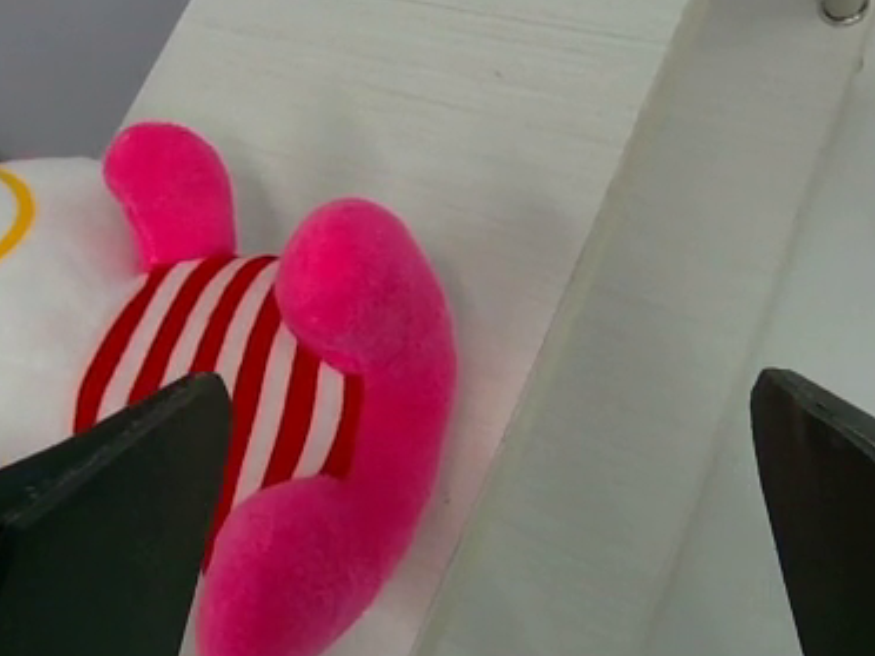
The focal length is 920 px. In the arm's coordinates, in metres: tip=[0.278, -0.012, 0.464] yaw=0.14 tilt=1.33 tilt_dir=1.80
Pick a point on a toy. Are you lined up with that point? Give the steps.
Toy: at (41, 290)
Where the gripper would land if lowered straight down: (785, 619)
Gap right in the picture ≈ -0.129 m
Gap up in the picture ≈ 0.050 m
Picture right, in the arm's axes = (cos(yaw), sin(yaw)) = (cos(0.14), sin(0.14)) = (0.990, 0.140)
Picture up, in the arm's axes = (-sin(yaw), cos(yaw)) = (-0.140, 0.990)
Move = gap right * picture right + gap up * picture up = -0.129 * (0.990, 0.140) + 0.050 * (-0.140, 0.990) = (-0.135, 0.031) m
Target = tip + move = (0.278, -0.012) + (-0.135, 0.031) = (0.143, 0.019) m
Length of the move = sqrt((-0.135)^2 + 0.031^2) = 0.139 m
Lined up (within 0.02 m)? 0.139 >= 0.02, so no
